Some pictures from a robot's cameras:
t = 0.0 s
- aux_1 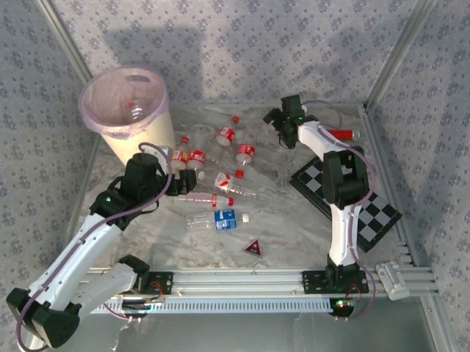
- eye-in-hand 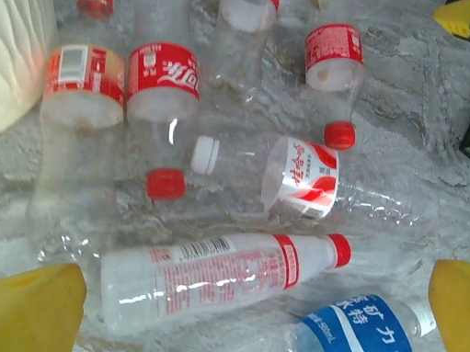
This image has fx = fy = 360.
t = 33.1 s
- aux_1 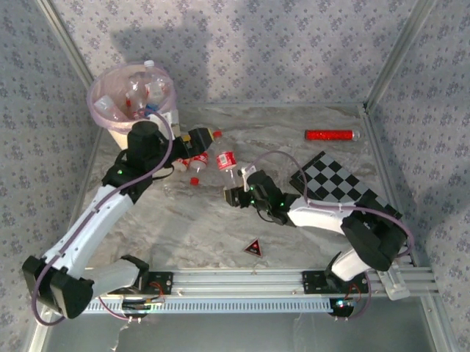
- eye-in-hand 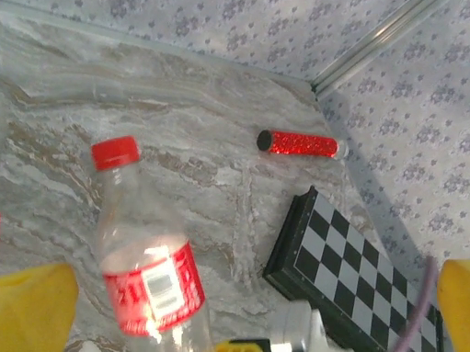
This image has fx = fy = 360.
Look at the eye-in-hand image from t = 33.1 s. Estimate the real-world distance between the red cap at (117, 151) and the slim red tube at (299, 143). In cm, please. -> 46.0 cm
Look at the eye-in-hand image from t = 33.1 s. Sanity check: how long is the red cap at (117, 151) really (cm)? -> 2.9 cm
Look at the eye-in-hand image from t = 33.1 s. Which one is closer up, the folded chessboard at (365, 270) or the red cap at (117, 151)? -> The red cap
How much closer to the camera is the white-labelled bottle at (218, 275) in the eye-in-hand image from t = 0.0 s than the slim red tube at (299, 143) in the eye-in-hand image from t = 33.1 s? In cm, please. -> 40.7 cm
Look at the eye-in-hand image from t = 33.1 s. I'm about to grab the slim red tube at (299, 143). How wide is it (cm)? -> 4.2 cm
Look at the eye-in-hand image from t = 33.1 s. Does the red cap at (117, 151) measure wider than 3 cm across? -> No
